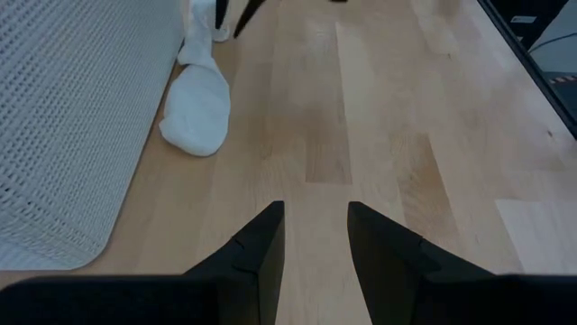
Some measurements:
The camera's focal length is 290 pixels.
You're looking through the wrist camera. How would you move to aim straight at the white garment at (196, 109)? -> left 4.2 inches and up 0.3 inches
Quick one: depth of the white garment? -> 11.7 inches
